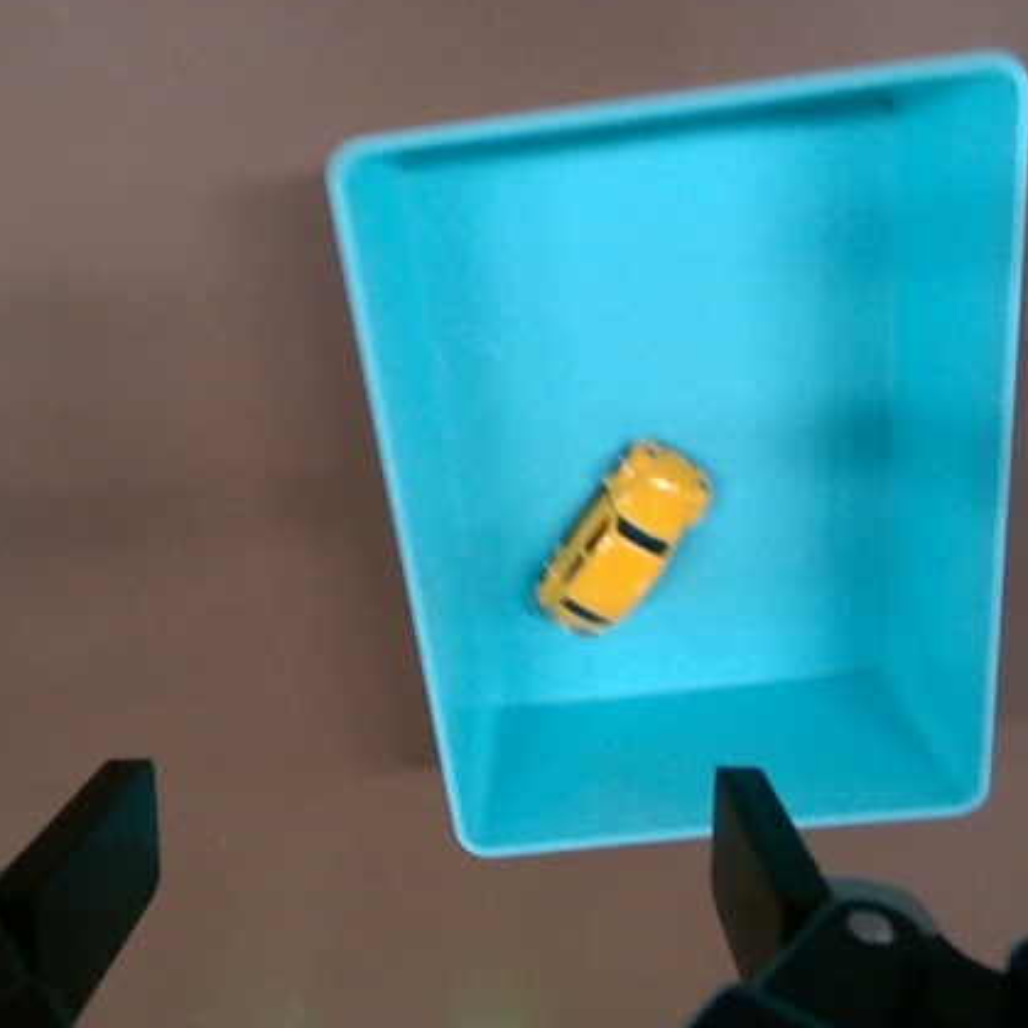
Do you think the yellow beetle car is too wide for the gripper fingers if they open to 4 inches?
No
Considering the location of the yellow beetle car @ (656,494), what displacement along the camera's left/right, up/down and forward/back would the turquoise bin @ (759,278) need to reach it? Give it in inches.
1.9 inches to the left; 4.0 inches down; 0.4 inches forward
